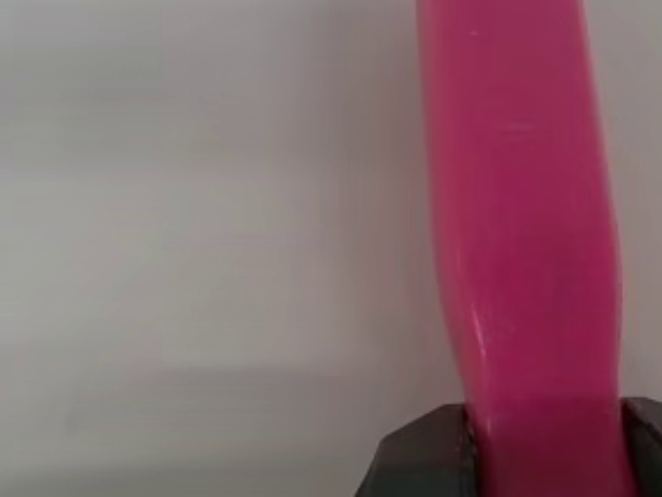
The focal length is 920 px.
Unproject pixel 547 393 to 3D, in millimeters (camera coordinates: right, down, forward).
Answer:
(20, 14, 83)

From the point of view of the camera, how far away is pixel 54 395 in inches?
4.07

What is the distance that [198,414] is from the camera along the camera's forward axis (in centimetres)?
10.2

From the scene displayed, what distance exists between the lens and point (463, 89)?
0.328ft

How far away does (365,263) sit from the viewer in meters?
0.110

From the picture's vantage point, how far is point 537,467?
82mm

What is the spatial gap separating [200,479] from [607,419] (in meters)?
0.044

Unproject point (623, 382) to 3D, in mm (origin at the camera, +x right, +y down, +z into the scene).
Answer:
(35, 16, 103)

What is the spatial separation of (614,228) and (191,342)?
1.91 inches

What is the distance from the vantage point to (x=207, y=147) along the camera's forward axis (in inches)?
4.56

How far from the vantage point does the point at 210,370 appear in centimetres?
10.4

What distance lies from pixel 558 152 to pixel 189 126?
0.047 m

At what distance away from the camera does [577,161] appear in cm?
9.3

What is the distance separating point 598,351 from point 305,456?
3.5 centimetres

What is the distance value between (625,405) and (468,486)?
2.5 cm

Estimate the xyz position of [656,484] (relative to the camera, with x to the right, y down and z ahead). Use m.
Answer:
(0.028, 0.021, 0.075)

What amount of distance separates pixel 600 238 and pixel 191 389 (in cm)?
4.8

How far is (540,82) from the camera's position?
0.098 metres
